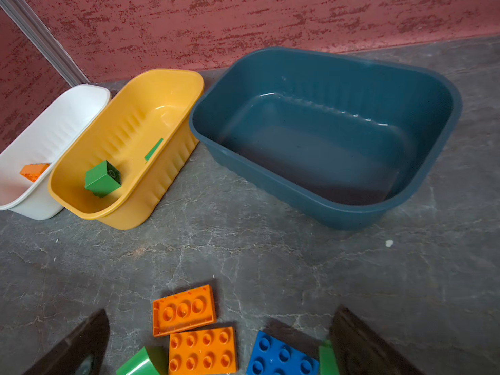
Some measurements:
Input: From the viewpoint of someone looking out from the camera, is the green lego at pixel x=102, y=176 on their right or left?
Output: left
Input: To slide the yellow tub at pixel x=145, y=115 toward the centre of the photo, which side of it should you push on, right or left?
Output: left
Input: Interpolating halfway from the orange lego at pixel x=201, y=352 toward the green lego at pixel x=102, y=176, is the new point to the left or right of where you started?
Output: left
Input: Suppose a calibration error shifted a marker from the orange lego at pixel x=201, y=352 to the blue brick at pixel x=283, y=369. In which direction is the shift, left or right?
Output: right
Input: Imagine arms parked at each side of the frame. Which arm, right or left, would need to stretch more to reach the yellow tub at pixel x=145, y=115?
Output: right
